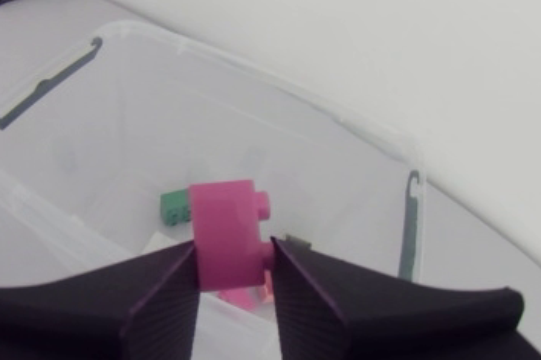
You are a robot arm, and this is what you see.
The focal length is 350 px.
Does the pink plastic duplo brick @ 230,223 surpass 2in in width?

no

